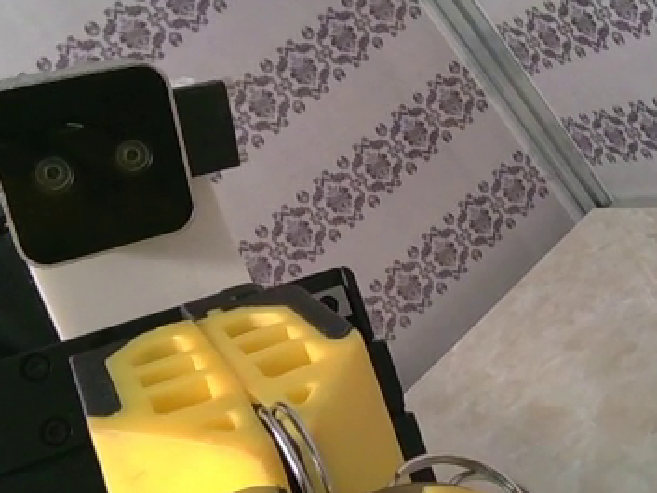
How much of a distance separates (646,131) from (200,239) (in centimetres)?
67.3

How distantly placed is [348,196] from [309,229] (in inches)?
2.32

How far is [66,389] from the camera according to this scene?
17.0cm

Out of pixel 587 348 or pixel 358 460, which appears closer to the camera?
pixel 358 460

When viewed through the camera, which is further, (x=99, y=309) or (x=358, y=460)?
(x=99, y=309)

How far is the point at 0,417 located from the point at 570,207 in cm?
83.4

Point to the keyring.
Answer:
(296, 454)

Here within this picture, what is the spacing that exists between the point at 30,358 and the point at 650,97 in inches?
26.76

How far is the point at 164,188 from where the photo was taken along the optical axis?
179 millimetres

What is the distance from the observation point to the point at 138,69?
0.169 metres

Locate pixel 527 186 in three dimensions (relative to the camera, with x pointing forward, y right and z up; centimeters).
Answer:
(89.1, 24.4, 7.3)

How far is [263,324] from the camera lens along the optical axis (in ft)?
0.514

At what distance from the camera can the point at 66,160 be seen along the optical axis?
0.168 metres

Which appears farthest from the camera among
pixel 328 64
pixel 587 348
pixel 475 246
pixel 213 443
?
pixel 475 246

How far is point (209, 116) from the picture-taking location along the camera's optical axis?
0.617 ft

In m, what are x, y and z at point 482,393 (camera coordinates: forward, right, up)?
(0.691, 0.147, -0.139)

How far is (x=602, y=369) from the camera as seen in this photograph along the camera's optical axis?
594mm

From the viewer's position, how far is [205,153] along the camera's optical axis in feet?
0.617
